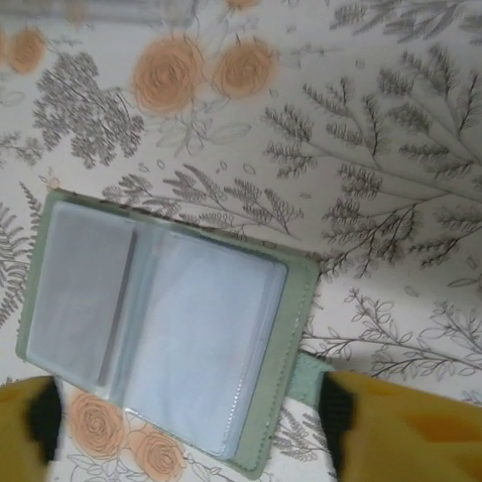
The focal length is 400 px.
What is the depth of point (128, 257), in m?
0.20
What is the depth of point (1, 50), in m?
0.26
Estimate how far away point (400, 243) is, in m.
0.16
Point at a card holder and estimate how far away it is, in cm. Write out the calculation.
Position in the image: (153, 313)
Edge pixels: (133, 412), (185, 226)
Span in pixels = sqrt((185 - 133)^2 + (412 - 226)^2) = 193 px
Actual span ≈ 10.1 cm
Distance from the camera = focal length * actual span / span in pixels = 400 * 10.1 / 193 = 20.9 cm
